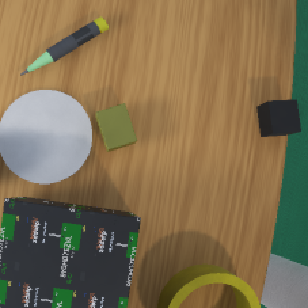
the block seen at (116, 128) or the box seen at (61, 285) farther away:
the block
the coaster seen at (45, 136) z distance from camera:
411 millimetres
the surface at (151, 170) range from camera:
427 millimetres
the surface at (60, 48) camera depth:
409 millimetres
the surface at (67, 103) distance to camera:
417 millimetres
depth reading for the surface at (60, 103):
416 millimetres
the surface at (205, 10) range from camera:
449 millimetres
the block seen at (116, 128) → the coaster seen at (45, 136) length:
71 millimetres
